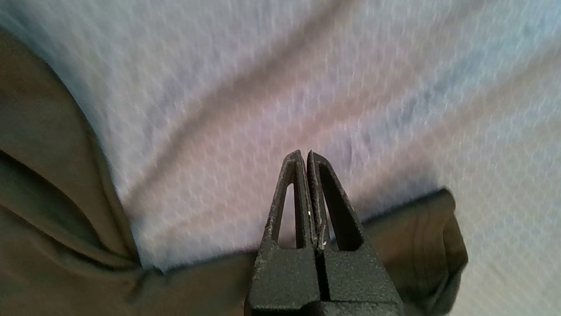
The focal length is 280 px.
Estimate how far from the lens the spot at pixel (177, 142) is. Roughly is fine. Spell it out.
=> One hundred thirty-seven millimetres.
Work out how far the spot at pixel (416, 141) is from the camera's viewpoint. Roughly is fine. Spell it out.
=> One hundred forty-nine millimetres.
I need the actual distance from the spot at pixel (437, 168) to the spot at pixel (342, 107), not the on-screen one. Roughly is fine. Spell it out.
=> Sixty-nine millimetres.
